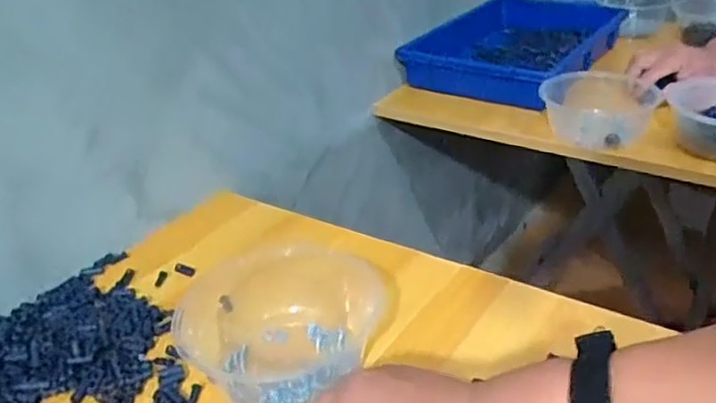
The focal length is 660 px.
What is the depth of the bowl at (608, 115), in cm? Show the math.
Endpoints: (538, 91), (662, 99)
True size ≈ 15.8 cm
Size in pixels = √((662 - 538)² + (99 - 91)²) = 124 px
Depth = focal length × true size / size in pixels = 660 × 15.8 / 124 = 84.1 cm
